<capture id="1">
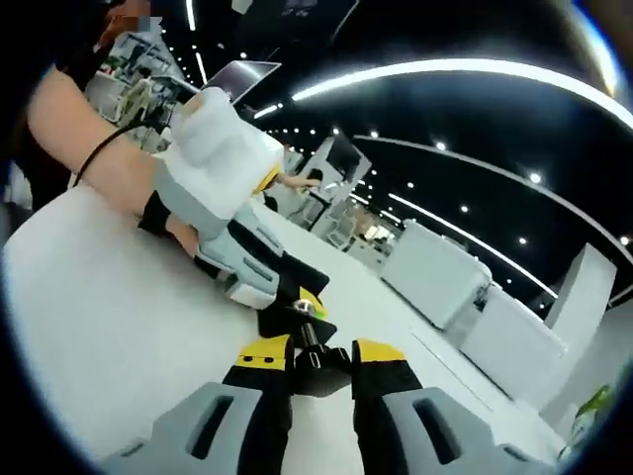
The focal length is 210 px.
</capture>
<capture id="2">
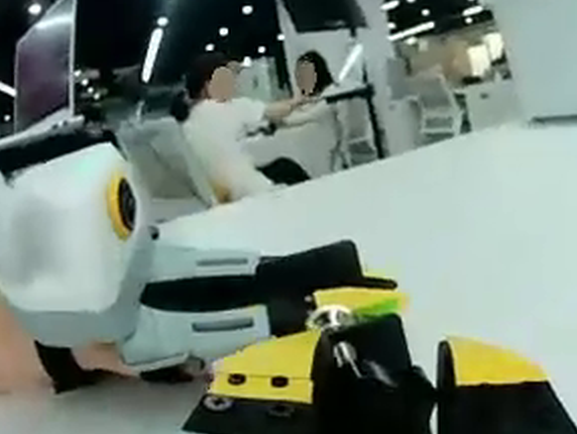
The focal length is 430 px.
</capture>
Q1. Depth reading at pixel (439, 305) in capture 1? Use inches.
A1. 24.8

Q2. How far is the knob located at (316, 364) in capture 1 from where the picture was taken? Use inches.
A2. 3.4

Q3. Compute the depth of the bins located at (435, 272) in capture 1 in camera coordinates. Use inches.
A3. 26.6

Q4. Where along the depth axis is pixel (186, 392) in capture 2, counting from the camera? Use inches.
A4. 7.8

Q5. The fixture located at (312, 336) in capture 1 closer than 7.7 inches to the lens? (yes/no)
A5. Yes.

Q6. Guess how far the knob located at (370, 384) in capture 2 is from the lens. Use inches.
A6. 3.8

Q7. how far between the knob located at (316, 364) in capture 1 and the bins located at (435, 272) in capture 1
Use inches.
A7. 28.2

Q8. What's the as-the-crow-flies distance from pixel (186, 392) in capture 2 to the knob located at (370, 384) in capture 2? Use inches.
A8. 5.2

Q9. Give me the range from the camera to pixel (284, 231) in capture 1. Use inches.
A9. 19.4

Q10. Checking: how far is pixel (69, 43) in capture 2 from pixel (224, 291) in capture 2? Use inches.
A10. 25.7

